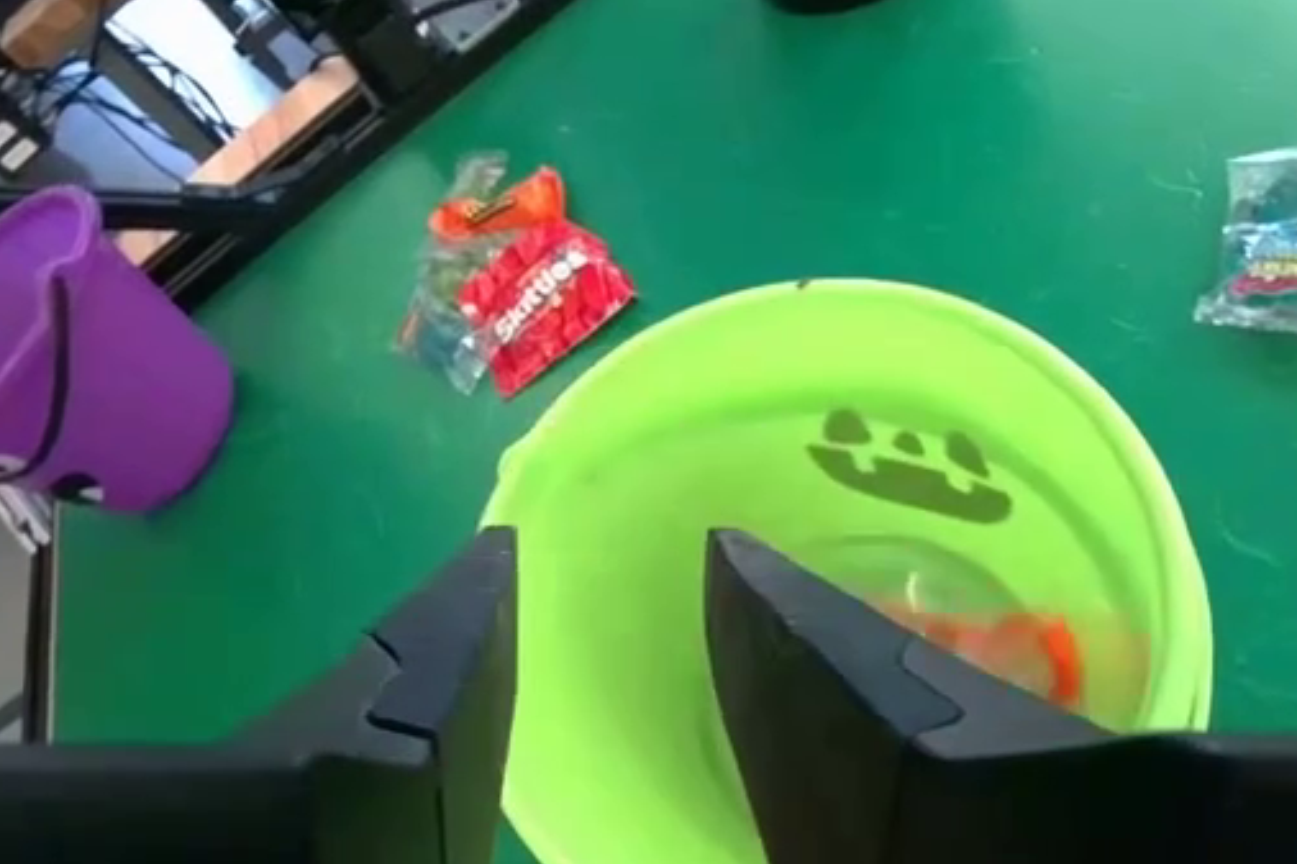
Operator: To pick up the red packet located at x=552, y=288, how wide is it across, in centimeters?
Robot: 7.9 cm
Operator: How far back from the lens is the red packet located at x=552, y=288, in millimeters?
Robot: 399 mm
